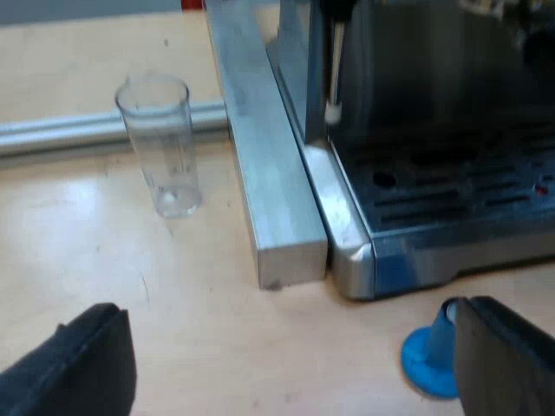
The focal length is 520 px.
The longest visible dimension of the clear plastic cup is 117 mm.
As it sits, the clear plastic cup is 113 mm tall.
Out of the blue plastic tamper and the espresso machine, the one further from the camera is the espresso machine.
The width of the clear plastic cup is 44 mm.
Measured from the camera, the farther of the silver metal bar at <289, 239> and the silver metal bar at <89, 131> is the silver metal bar at <89, 131>.
